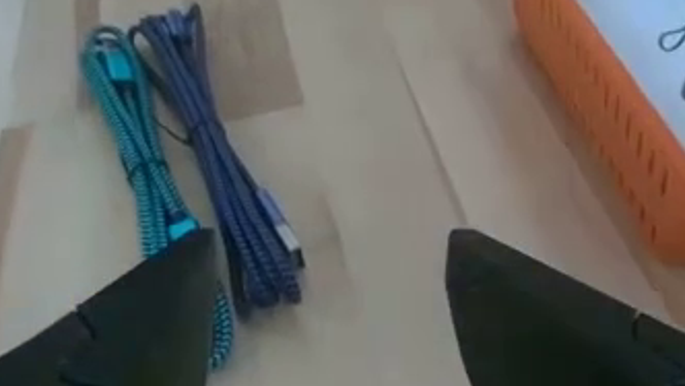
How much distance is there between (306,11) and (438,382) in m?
0.181

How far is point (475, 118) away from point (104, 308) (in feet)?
0.659

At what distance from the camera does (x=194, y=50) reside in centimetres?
27.6

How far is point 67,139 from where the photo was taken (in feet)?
0.880

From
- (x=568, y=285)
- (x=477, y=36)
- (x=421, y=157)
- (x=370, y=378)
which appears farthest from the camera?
(x=477, y=36)

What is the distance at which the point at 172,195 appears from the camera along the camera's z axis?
0.752 ft

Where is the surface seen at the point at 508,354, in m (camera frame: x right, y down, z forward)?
(0.021, 0.020, 0.089)

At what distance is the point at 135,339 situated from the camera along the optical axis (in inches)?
2.67

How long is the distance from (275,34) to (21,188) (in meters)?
0.127

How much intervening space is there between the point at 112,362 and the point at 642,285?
0.185 metres

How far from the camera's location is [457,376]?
197mm

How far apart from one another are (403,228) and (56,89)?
0.555 ft

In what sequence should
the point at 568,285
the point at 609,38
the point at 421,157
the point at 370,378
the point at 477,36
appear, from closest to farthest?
the point at 568,285
the point at 370,378
the point at 609,38
the point at 421,157
the point at 477,36

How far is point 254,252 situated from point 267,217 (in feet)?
0.053

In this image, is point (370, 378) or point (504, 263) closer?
point (504, 263)

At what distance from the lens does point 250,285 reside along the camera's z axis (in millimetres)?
207

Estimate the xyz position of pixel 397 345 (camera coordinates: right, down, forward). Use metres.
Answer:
(0.015, 0.044, 0.204)

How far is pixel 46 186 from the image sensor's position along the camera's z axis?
25.3cm

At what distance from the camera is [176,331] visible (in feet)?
0.256

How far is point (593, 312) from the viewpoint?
8.0 centimetres

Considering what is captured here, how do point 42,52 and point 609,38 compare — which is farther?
point 42,52

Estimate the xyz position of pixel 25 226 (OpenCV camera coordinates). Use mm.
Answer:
(-119, 13, 241)
